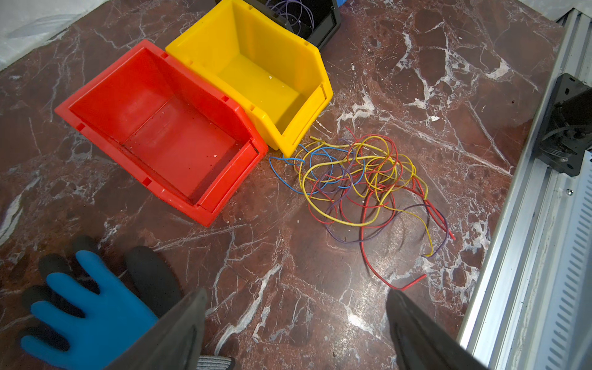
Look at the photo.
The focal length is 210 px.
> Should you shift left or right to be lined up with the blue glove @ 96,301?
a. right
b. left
b
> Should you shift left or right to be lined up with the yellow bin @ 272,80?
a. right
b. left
b
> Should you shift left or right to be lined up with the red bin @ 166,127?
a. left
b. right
a
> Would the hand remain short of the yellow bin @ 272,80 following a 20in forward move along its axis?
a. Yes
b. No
b
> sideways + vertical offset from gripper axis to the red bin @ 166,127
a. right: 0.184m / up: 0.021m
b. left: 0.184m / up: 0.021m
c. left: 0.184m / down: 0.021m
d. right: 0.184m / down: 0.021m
b
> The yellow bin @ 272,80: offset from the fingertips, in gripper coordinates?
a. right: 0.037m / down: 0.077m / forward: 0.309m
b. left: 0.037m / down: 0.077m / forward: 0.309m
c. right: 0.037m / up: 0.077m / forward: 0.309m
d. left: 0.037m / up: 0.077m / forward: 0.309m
d
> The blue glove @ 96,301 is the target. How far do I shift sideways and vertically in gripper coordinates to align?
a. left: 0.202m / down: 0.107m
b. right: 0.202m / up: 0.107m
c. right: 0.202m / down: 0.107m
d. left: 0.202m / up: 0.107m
a
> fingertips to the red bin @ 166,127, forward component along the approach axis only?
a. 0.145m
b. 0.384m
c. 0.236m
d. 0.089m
c
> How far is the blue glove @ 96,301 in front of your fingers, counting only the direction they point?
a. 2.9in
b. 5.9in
a
